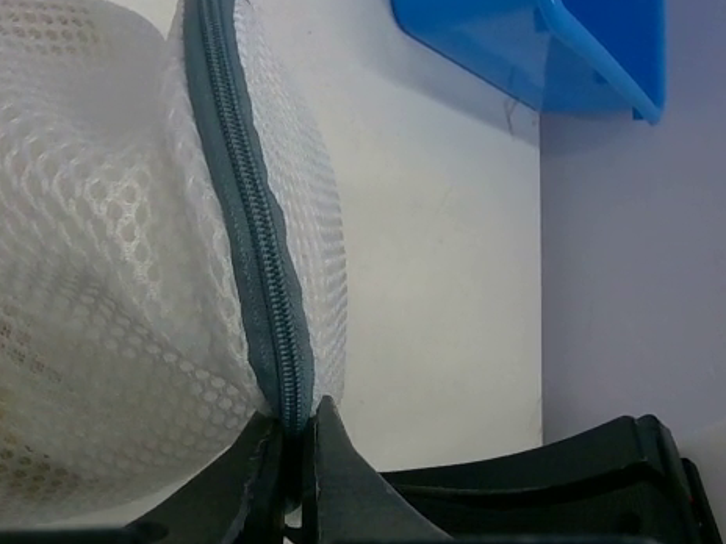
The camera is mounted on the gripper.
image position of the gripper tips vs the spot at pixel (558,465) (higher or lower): higher
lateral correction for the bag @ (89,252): left
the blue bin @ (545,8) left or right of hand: right
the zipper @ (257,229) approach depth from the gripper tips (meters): 0.010
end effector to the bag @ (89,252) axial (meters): 0.011
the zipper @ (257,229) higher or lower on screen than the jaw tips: higher
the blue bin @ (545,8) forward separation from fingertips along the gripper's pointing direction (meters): 0.302
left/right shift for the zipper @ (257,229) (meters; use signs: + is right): -0.008
